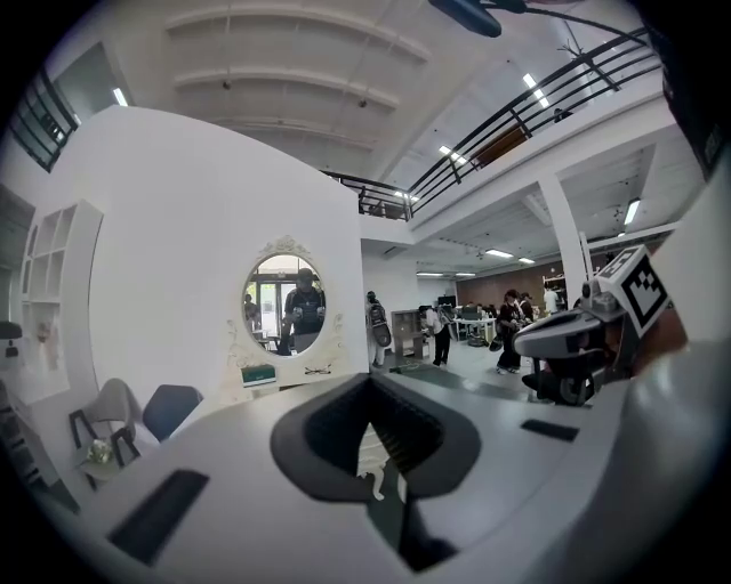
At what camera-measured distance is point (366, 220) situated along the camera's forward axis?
290.4 centimetres

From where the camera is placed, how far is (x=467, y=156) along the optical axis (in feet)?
8.006

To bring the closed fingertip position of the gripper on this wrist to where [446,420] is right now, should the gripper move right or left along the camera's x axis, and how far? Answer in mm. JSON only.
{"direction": "right", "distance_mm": 21}

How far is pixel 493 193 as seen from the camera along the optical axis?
189.8 centimetres

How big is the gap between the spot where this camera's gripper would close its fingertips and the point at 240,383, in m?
0.880

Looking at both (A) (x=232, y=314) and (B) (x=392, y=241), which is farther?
(B) (x=392, y=241)

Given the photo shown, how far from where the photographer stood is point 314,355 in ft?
2.983

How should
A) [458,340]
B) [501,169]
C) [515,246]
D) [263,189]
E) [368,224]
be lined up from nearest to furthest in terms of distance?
[263,189]
[501,169]
[368,224]
[515,246]
[458,340]

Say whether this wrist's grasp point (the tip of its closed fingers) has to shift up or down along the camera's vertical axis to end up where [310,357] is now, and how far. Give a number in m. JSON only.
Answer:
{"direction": "down", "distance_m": 0.314}

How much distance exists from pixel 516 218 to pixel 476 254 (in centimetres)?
181.3

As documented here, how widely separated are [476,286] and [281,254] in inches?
252.22

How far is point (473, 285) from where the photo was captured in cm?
556.3

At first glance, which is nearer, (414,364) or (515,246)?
(414,364)

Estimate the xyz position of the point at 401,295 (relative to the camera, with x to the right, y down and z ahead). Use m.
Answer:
(0.903, 0.115, 4.431)

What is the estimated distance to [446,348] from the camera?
3.910 metres

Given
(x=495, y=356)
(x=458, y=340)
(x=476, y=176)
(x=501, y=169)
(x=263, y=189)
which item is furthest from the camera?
(x=458, y=340)

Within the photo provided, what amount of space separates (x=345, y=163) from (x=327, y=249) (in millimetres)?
5022

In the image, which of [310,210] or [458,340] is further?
[458,340]

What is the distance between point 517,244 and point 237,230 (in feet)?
20.764

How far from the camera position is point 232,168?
802mm

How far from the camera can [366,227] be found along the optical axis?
2.883 metres

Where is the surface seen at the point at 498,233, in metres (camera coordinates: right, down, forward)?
(3.141, -1.397, 3.413)

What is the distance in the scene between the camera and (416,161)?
3.841m

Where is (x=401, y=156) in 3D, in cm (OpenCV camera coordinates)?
(84.1, -328.5, 351.8)

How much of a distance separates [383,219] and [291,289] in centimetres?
264.3

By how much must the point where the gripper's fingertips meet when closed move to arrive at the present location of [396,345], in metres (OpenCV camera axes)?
(0.694, 1.199, 3.779)

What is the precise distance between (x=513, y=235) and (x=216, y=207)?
5457mm
